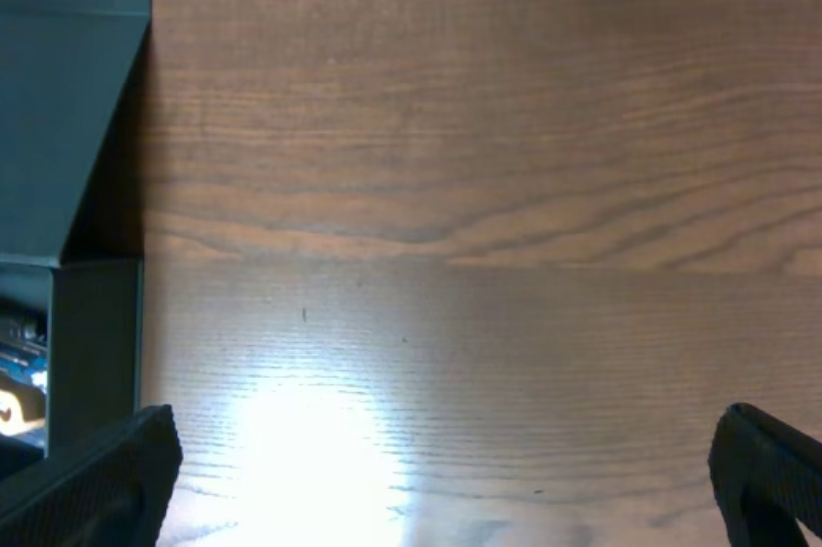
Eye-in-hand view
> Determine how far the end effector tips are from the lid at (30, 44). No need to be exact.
40 cm
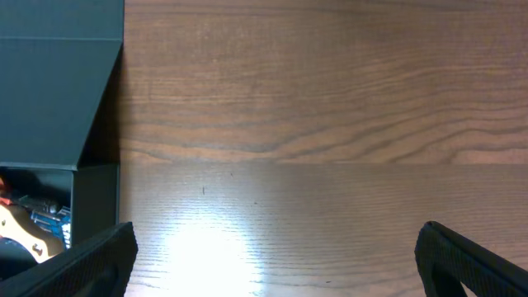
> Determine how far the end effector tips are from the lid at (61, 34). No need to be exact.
43 cm
